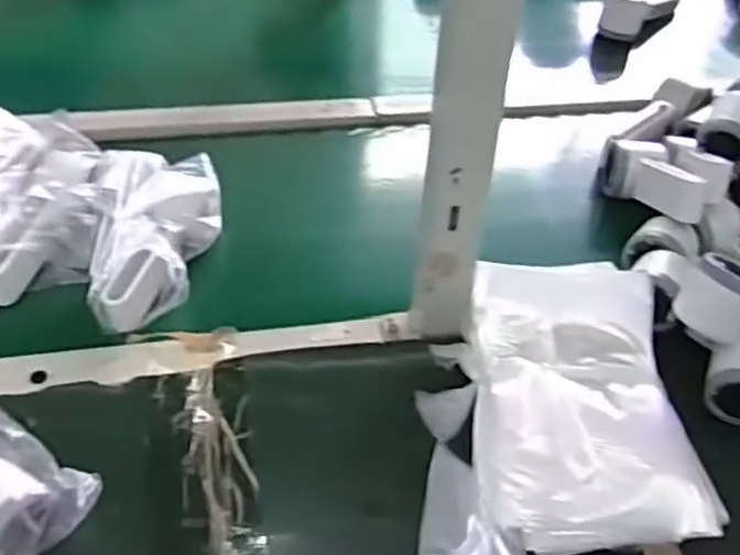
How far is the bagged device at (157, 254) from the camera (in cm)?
69.7
